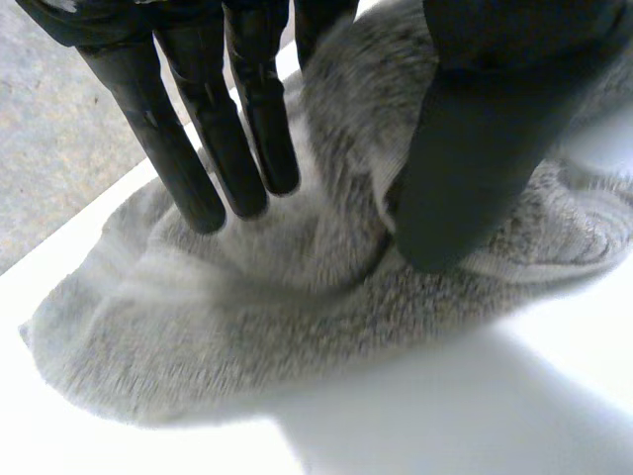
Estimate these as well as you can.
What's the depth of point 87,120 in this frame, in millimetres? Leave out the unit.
535
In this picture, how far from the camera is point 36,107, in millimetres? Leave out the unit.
502
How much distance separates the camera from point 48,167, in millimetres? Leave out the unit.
529
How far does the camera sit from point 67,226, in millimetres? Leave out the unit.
542
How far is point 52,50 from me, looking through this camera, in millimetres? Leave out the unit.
494
